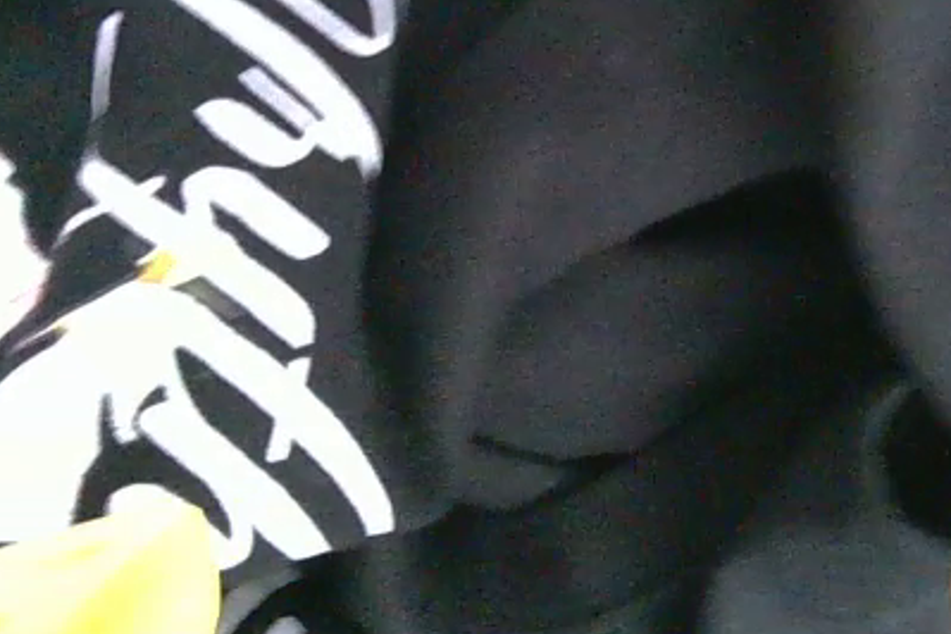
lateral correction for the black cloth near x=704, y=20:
Right.
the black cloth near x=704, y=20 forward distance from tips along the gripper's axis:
3.0 in.
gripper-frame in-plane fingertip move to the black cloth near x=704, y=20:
0.8 in to the right, 1.3 in up.
